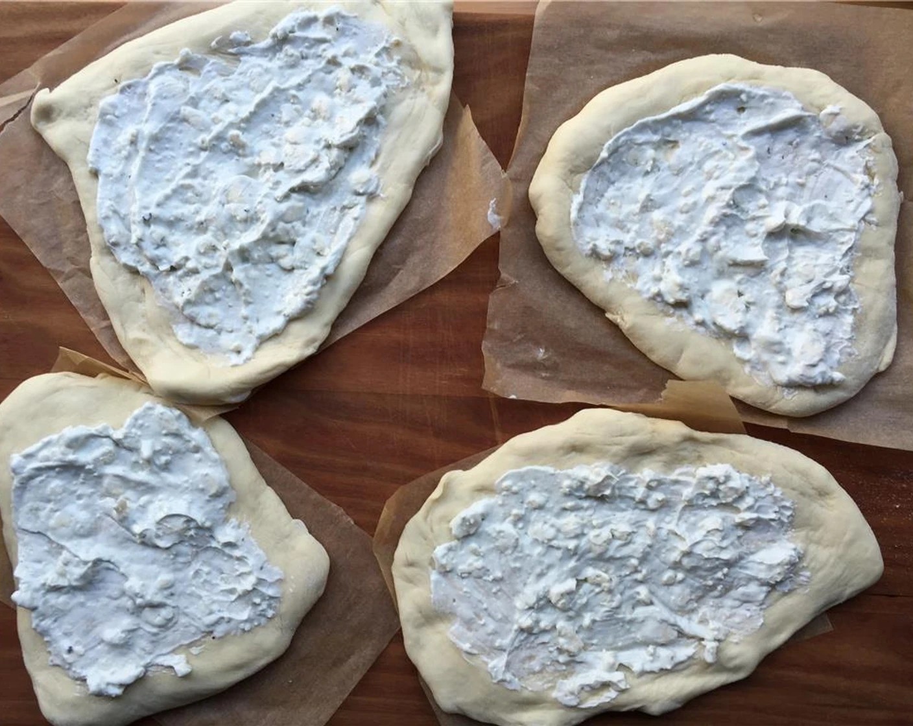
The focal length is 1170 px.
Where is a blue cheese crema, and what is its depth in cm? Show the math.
Location: (612, 573)
Edge pixels: (434, 603), (798, 546)
Apparent span = √((798 − 434)² + (603 − 546)²) = 368 px
Real span ≈ 21.4 cm
Distance from the camera = focal length × real span / apparent span = 1170 × 21.4 / 368 = 68.0 cm
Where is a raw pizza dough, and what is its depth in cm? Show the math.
Location: (647, 312)
Edge pixels: (568, 120), (891, 356)
Apparent span = √((891 − 568)² + (356 − 120)²) = 400 px
Real span ≈ 23.6 cm
Distance from the camera = focal length × real span / apparent span = 1170 × 23.6 / 400 = 69.0 cm
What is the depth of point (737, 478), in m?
0.676
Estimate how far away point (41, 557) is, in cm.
67.2
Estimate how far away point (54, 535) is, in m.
0.668
